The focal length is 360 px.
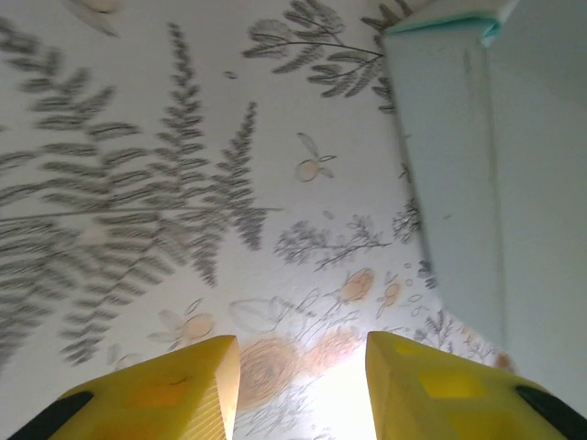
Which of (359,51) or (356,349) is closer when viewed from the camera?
(359,51)

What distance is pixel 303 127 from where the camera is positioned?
0.12 m

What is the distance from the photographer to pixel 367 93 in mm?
124

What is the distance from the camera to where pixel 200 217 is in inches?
4.34

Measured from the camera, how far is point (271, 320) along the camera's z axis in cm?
14.4

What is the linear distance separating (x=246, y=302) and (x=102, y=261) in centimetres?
5.2

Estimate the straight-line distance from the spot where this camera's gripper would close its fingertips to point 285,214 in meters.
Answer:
0.05

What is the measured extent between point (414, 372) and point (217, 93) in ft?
0.28

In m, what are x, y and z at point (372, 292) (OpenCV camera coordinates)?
(0.037, 0.035, 0.171)

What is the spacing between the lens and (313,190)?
128 millimetres

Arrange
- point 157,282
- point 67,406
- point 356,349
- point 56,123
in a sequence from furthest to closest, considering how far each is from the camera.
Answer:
point 356,349
point 157,282
point 56,123
point 67,406

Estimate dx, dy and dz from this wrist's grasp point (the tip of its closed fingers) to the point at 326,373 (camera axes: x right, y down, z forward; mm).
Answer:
(13, 42, 85)

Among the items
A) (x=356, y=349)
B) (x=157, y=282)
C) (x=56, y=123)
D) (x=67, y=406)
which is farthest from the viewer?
(x=356, y=349)

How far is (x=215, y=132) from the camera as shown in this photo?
0.10 meters

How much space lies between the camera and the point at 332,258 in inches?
5.81

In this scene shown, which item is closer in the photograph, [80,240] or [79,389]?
[79,389]

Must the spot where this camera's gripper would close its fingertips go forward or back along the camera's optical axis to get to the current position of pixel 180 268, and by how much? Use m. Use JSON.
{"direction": "forward", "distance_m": 0.020}

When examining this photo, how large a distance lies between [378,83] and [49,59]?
3.78 inches

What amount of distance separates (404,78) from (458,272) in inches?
3.64

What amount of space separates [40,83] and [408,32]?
100mm

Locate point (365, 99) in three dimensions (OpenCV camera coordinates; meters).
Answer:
(0.024, -0.042, 0.125)

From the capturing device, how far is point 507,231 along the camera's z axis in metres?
0.12

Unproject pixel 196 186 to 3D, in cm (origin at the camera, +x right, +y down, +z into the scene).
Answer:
(-3.0, -1.0, 10.6)

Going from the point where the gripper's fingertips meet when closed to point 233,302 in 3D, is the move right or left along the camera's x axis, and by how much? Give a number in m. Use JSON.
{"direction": "left", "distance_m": 0.025}

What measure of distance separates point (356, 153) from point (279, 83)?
0.134 feet

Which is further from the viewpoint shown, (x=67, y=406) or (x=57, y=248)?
(x=57, y=248)

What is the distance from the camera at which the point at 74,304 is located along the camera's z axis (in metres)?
0.10
